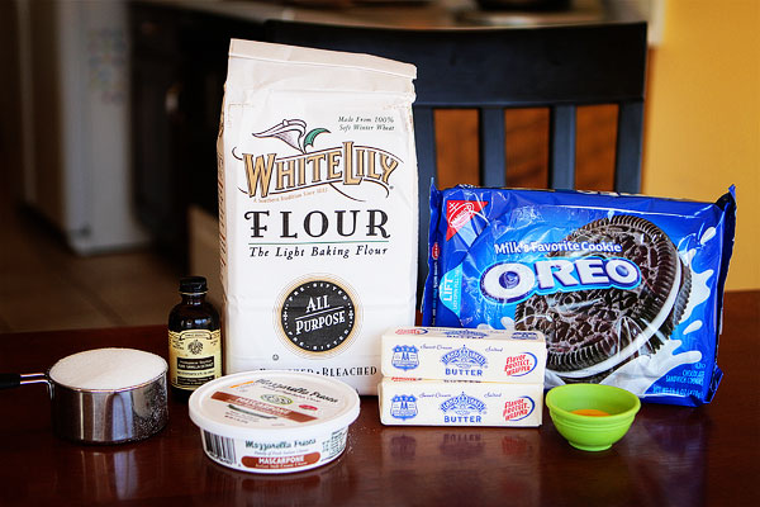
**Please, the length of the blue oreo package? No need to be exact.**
~23 cm

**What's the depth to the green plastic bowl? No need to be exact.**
~99 cm

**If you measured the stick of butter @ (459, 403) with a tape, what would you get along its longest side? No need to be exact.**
~12 cm

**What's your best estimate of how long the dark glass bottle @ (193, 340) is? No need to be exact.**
~9 cm

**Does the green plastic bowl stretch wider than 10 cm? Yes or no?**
no

